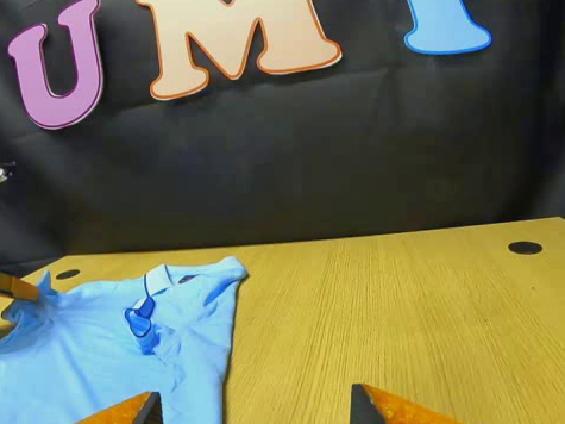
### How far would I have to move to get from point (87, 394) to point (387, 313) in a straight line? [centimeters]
34.1 cm

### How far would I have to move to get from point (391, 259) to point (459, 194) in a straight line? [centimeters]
21.8 cm

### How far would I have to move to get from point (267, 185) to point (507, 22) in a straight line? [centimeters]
61.0 cm

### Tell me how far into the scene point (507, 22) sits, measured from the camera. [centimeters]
54.8 cm

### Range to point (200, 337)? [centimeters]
39.1 cm

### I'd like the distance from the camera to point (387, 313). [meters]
0.413 m

